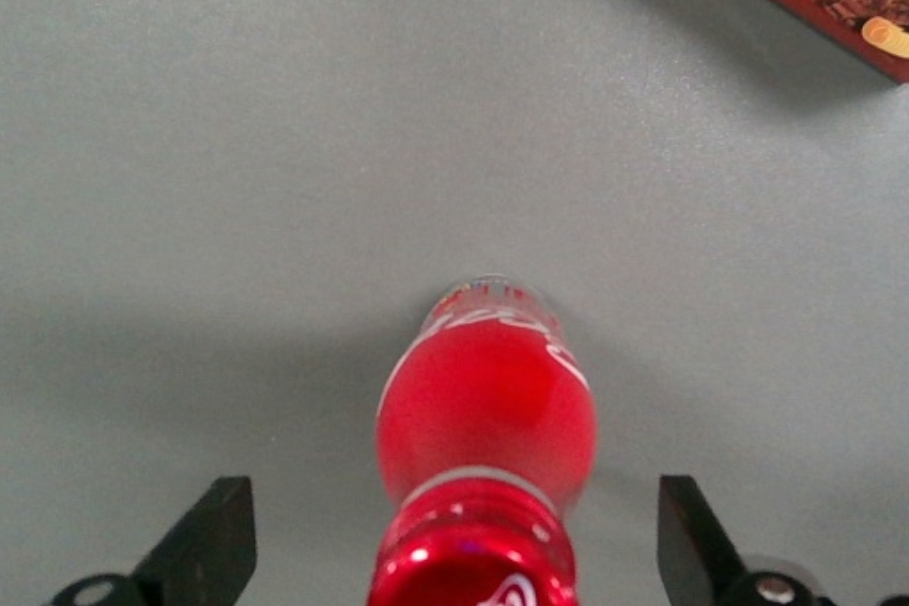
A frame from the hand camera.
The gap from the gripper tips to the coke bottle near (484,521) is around 67 millimeters.
